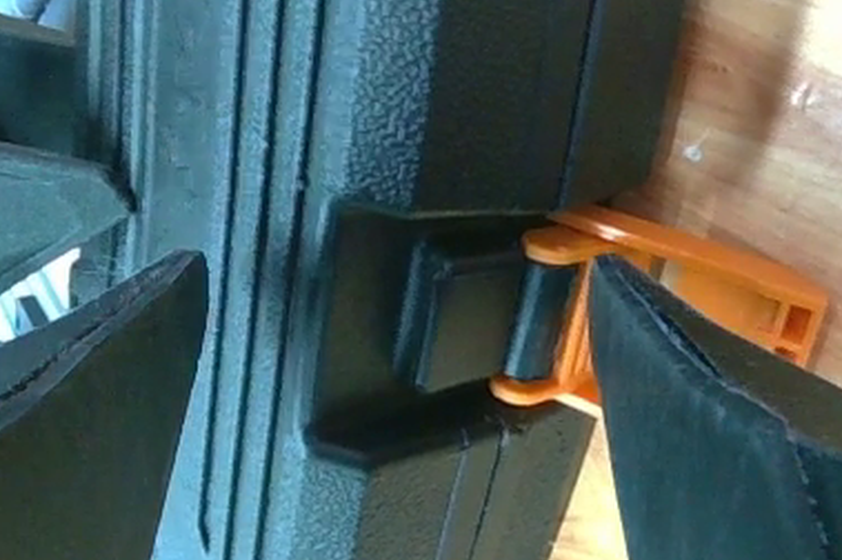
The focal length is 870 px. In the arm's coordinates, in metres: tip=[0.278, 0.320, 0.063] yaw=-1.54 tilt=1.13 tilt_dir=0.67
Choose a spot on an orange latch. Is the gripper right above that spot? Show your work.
Orange latch: pixel (740, 290)
Spot straight below the gripper: (393, 273)
Gap right in the image ≈ 0.041 m
Gap up in the image ≈ -0.001 m
Image right, in the arm's axes = (cos(yaw), sin(yaw)) = (cos(-1.54), sin(-1.54)) = (0.031, -1.000)
Image up, in the arm's axes = (-sin(yaw), cos(yaw)) = (1.000, 0.031)
Move = gap right × image right + gap up × image up = 0.041 × (0.031, -1.000) + (-0.001) × (1.000, 0.031) = (0.000, -0.041) m
Goal = tip + move = (0.278, 0.320) + (0.000, -0.041) = (0.278, 0.279) m
Length of the move = √(0.000² + (-0.041)²) = 0.041 m
Lined up (within 0.02 m)? 0.041 ≥ 0.02, so no
